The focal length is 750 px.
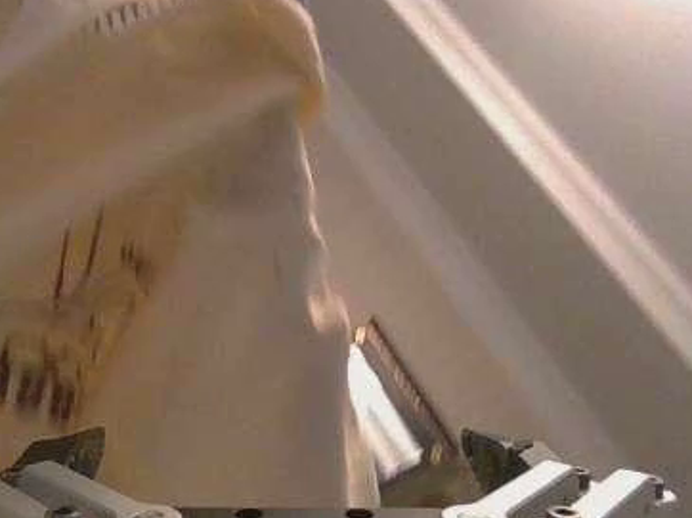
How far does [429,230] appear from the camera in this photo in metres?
2.95

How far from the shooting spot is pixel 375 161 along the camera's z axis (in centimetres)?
305.4

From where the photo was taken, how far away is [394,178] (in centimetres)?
301.5

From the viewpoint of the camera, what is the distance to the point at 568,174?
2353mm
